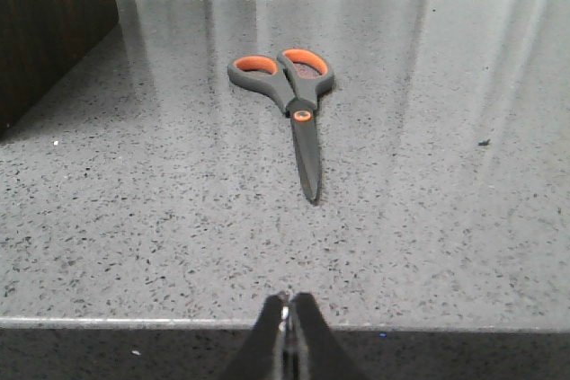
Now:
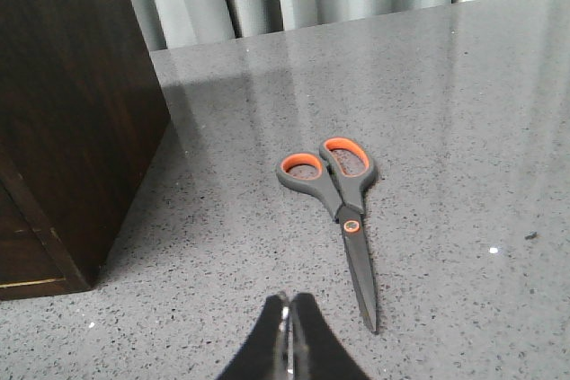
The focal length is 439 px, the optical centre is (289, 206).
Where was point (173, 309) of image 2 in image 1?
[87, 168]
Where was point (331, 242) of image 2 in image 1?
[278, 131]
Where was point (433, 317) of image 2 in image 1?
[378, 196]
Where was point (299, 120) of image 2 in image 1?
[259, 38]
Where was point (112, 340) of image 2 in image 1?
[8, 188]
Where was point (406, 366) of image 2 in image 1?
[344, 232]
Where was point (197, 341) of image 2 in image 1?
[110, 197]
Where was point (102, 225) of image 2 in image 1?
[17, 81]
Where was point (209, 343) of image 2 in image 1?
[124, 199]
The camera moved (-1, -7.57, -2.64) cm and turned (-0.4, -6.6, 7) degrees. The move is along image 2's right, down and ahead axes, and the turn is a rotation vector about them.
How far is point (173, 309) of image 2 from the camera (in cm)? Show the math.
In image 1: (87, 168)
Lens distortion: small
Corrected for the turn = (87, 168) rotated by (0.4, 6.6, -7) degrees = (142, 187)
Parallax in y = 187 − 309 = -122 px
Pixels from centre = 187 − 206 = -19 px
Depth = (focal length × move down − pixels from centre × move ahead) / parallax = (439 × (-7.57) − (-19) × (-2.64)) / (-122) = (-3323.23 − 50.16) / (-122) = -3373.39 / (-122) = 27.7 cm
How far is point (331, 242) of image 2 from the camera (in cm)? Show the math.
In image 1: (278, 131)
Lens distortion: small
Corrected for the turn = (278, 131) rotated by (0.4, 6.6, -7) degrees = (319, 126)
Parallax in y = 126 − 242 = -116 px
Pixels from centre = 126 − 206 = -80 px
Depth = (focal length × move down − pixels from centre × move ahead) / parallax = (439 × (-7.57) − (-80) × (-2.64)) / (-116) = (-3323.23 − 211.2) / (-116) = -3534.43 / (-116) = 30.5 cm
